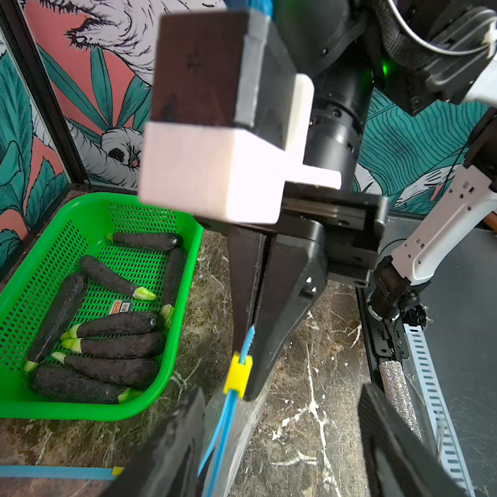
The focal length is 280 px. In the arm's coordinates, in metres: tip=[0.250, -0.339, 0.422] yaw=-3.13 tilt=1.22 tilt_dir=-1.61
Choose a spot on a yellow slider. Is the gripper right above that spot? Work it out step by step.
Yellow slider: pixel (238, 376)
Going straight down, the gripper lands at: (248, 488)
Offset right in the image ≈ -0.016 m
Offset up in the image ≈ 0.014 m
Image right, in the arm's axes = (cos(yaw), sin(yaw)) = (cos(-3.13), sin(-3.13)) = (-1.000, -0.012)
Image up, in the arm's axes = (-sin(yaw), cos(yaw)) = (0.012, -1.000)
Move = offset right × image right + offset up × image up = -0.016 × (-1.000, -0.012) + 0.014 × (0.012, -1.000) = (0.016, -0.014) m
New position = tip + move = (0.250, -0.339) + (0.016, -0.014) = (0.266, -0.353) m
Distance to move = √(0.016² + (-0.014)²) = 0.021 m
Lined up (within 0.02 m)? 0.021 ≥ 0.02, so no
